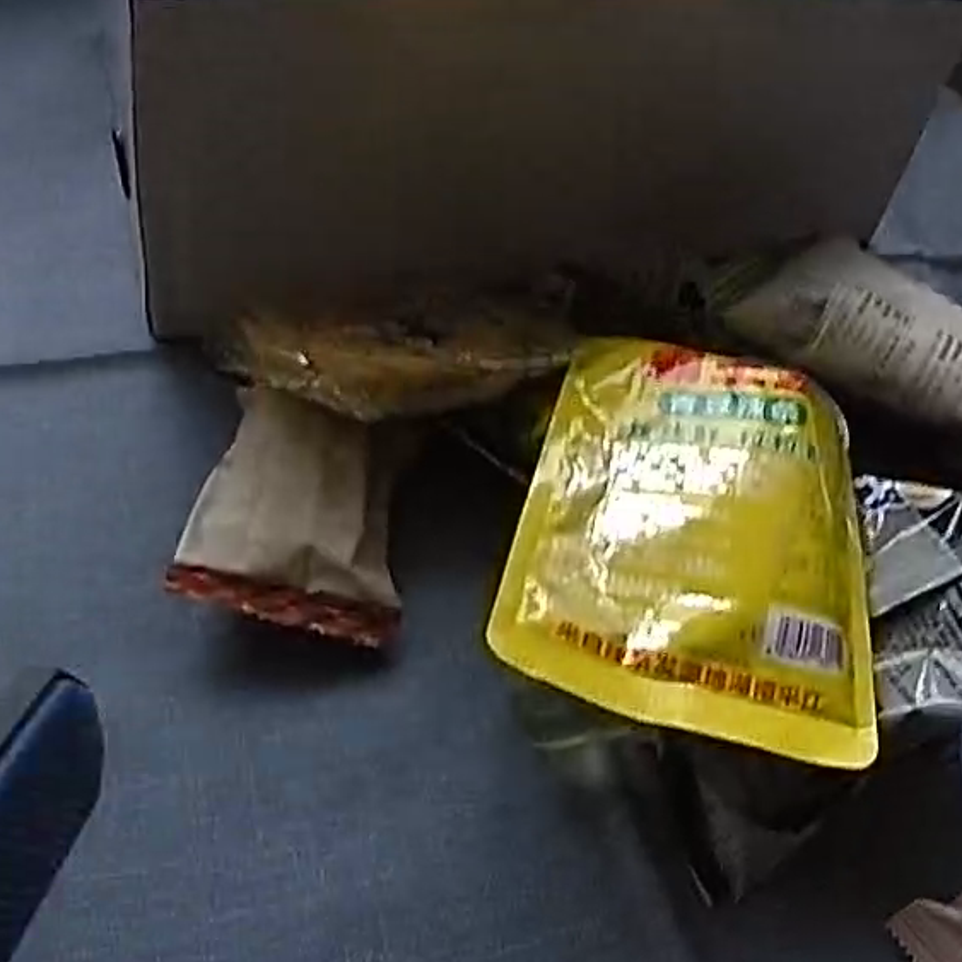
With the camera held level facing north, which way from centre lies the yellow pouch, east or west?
east
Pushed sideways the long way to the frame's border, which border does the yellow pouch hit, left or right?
left
